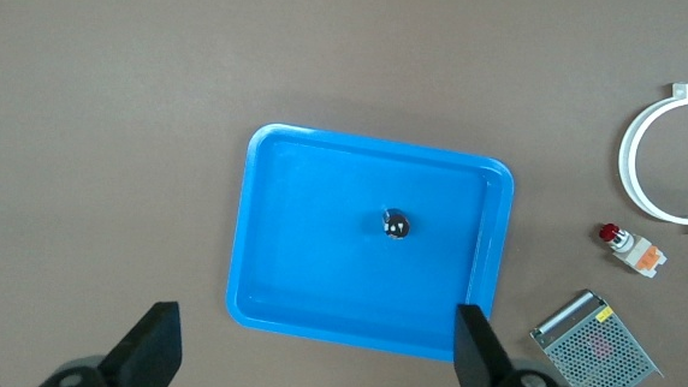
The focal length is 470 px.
How wide does the blue tray at (320, 272) measure? Tell me briefly.
The physical width of the blue tray at (320, 272) comes out to 13.1 inches.
The blue tray at (320, 272) is how far from the camera? Tell me briefly.
The distance from the camera to the blue tray at (320, 272) is 24.1 inches.
